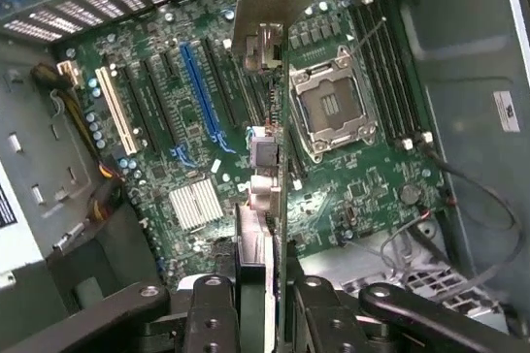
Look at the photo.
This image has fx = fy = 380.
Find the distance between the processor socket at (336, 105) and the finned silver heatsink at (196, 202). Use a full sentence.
The segment joining the processor socket and the finned silver heatsink has a length of 168 mm.
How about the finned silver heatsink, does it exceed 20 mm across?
yes
